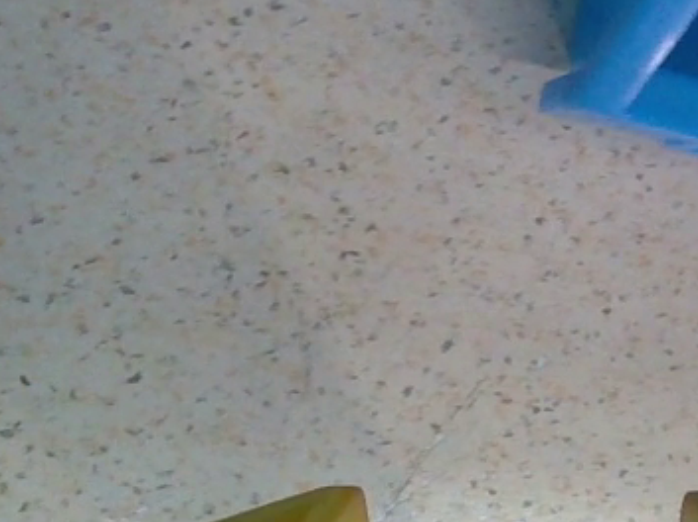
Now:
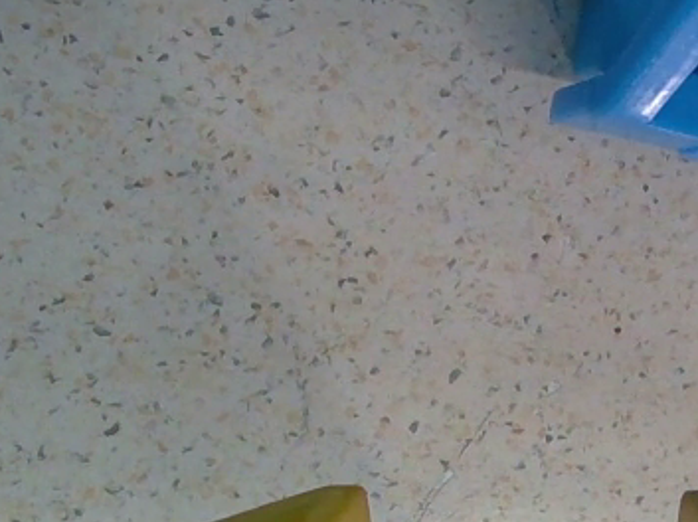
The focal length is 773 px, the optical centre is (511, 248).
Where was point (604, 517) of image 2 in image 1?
[587, 487]
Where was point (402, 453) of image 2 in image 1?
[396, 415]
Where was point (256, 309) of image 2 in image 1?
[264, 276]
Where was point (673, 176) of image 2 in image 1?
[667, 166]
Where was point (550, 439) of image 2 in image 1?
[537, 411]
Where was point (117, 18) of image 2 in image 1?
[146, 9]
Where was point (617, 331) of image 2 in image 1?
[607, 312]
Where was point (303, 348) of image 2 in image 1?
[307, 314]
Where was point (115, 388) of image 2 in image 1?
[138, 341]
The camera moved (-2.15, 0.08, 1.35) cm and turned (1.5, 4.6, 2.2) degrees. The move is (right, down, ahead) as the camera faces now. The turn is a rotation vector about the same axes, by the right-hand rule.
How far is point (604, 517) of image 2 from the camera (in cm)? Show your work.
Same point in image 1: (587, 487)
Lens distortion: small
With the camera's turn undone = (587, 487) rotated by (-1.5, -4.6, -2.2) degrees = (535, 506)
Parallax in x = 535 - 604 = -69 px
Pixels from centre = 535 - 511 = 24 px
Depth = (focal length * move right - pixels from centre * move ahead) / parallax = (773 * (-2.15) - 24 * 1.35) / (-69) = (-1661.95 - 32.4) / (-69) = -1694.35 / (-69) = 24.6 cm
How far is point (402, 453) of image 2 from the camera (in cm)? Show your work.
Same point in image 1: (396, 415)
Lens distortion: small
With the camera's turn undone = (396, 415) rotated by (-1.5, -4.6, -2.2) degrees = (338, 445)
Parallax in x = 338 - 402 = -64 px
Pixels from centre = 338 - 511 = -173 px
Depth = (focal length * move right - pixels from centre * move ahead) / parallax = (773 * (-2.15) - (-173) * 1.35) / (-64) = (-1661.95 - (-233.55)) / (-64) = -1428.4 / (-64) = 22.3 cm
